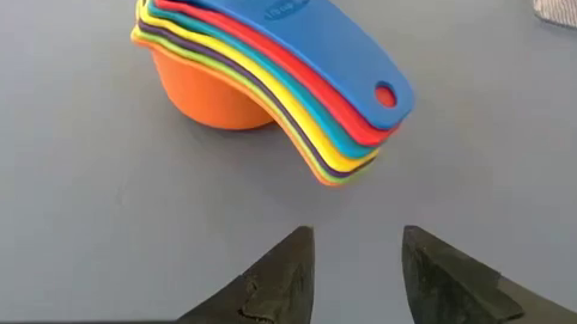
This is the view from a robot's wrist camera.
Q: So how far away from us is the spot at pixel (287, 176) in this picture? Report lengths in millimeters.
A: Roughly 203 millimeters.
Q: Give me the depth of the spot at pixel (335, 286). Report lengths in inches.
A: Roughly 6.8 inches.
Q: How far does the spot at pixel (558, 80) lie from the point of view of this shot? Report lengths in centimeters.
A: Roughly 25.8 centimeters.
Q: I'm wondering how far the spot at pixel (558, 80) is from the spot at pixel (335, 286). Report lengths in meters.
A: Roughly 0.221 meters.
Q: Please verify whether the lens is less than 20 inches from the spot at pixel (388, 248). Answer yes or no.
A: Yes.
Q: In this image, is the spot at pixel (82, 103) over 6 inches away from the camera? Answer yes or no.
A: Yes.
